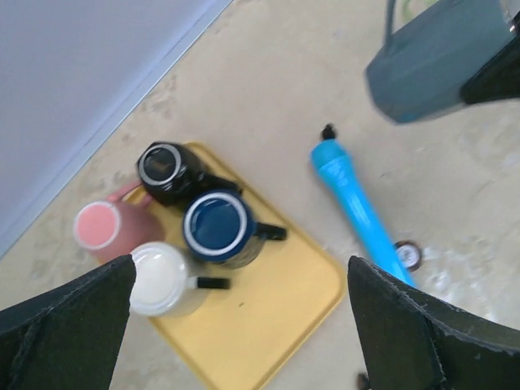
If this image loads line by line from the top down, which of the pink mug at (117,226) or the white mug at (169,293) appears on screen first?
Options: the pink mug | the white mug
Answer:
the pink mug
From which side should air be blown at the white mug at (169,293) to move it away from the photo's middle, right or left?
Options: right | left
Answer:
right
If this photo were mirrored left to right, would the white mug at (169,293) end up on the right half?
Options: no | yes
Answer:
yes
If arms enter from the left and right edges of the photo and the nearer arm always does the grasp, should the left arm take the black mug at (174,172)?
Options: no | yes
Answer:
yes
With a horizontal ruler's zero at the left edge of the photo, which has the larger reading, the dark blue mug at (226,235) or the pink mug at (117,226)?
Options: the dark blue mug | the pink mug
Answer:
the dark blue mug
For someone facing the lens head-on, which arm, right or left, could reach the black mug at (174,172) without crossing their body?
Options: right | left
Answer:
right
